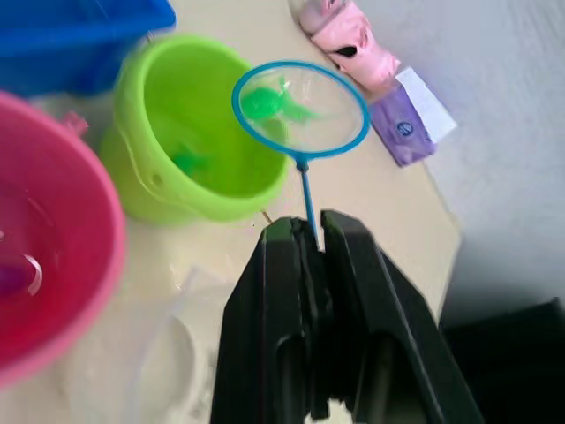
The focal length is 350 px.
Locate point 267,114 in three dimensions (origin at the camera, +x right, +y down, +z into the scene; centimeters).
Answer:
(-0.8, -4.7, 17.2)

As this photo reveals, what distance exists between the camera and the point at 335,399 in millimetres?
68

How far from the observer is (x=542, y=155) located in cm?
52.6

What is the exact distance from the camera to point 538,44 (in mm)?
454

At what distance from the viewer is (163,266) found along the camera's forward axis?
0.242 metres

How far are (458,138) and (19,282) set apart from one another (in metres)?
0.609

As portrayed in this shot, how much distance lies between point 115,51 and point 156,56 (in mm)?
33

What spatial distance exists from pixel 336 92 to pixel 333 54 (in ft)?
1.027

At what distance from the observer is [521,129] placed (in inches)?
20.48

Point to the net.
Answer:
(300, 109)

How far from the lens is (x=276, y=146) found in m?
0.175

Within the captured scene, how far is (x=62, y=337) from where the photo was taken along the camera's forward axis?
4.86 inches

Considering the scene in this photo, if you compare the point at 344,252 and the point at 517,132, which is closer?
the point at 344,252

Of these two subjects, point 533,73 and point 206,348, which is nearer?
point 206,348

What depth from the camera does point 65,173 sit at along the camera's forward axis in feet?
0.527

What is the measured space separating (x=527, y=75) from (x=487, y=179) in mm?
176

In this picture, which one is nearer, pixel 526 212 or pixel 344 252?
pixel 344 252

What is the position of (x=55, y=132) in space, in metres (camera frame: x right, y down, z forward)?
(-0.096, -0.032, 0.144)
